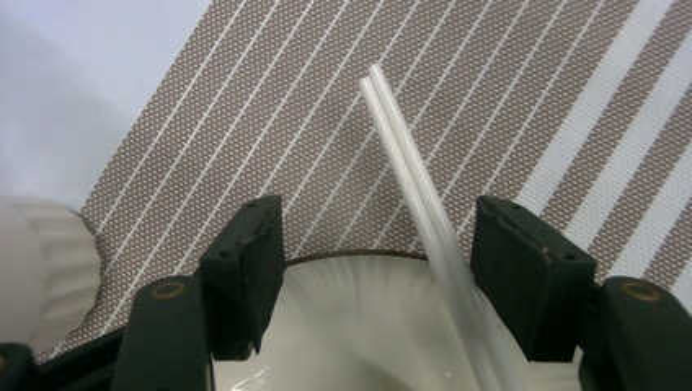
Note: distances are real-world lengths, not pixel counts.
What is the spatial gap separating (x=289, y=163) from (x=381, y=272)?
60 millimetres

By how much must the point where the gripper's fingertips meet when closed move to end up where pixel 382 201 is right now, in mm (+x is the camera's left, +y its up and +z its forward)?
(-6, 4, 32)

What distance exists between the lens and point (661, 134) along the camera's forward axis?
0.456ft

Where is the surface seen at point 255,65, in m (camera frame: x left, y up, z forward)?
(0.038, 0.055, 0.150)

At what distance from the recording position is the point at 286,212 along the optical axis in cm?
14.6

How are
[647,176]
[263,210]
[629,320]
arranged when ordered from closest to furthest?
[629,320] < [263,210] < [647,176]

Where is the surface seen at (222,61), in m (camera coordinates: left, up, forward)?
(0.052, 0.057, 0.151)

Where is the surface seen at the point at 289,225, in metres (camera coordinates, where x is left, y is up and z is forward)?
(0.023, -0.012, 0.146)

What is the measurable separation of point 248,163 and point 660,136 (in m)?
0.165

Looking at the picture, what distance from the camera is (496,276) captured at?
8.6 cm

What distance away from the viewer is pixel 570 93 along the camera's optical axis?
14.2 centimetres

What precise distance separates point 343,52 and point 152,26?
84 millimetres

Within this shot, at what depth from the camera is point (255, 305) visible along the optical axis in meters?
0.074

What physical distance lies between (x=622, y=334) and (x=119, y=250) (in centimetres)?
16.8

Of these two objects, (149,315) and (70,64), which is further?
(70,64)

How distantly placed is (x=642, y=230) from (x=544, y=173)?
0.143 feet

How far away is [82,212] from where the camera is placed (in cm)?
15.1

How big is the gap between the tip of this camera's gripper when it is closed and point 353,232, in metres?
0.034

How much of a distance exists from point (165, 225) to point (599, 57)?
0.191m

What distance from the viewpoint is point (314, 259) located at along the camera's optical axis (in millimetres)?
99

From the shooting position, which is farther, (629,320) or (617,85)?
(617,85)

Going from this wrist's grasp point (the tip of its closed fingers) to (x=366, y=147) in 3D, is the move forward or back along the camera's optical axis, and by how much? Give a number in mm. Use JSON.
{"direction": "forward", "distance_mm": 33}

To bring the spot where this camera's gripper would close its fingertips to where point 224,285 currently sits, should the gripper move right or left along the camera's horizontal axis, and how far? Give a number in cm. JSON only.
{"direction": "left", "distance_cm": 3.2}

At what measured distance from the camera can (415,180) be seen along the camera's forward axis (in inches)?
4.30

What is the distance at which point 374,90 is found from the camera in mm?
122

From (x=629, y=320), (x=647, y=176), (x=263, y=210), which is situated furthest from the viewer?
(x=647, y=176)

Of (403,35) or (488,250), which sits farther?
(403,35)
